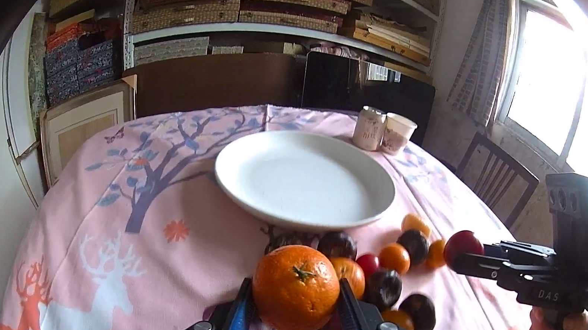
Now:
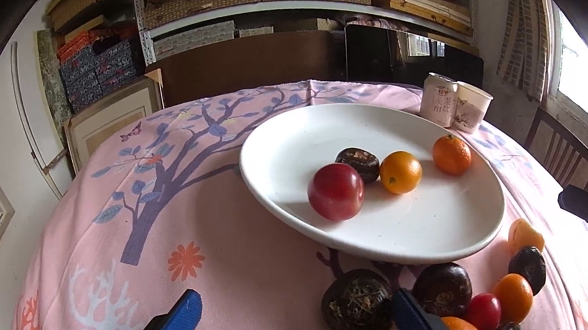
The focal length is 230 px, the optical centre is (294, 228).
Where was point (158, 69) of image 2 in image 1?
[135, 75]
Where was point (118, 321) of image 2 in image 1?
[126, 269]
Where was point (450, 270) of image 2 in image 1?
[340, 235]
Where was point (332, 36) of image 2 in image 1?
[294, 60]
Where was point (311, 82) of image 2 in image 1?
[268, 107]
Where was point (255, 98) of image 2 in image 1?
[221, 119]
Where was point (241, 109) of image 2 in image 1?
[210, 127]
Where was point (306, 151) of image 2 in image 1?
[258, 166]
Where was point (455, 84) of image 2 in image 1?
[384, 116]
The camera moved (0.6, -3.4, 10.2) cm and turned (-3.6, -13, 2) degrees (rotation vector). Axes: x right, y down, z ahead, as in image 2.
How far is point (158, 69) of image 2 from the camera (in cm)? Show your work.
Match in image 1: (135, 75)
Lens distortion: too large to triangulate
Estimated depth: about 71.7 cm
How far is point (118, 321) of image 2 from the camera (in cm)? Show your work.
Match in image 1: (126, 269)
Lens distortion: too large to triangulate
Estimated depth: about 12.4 cm
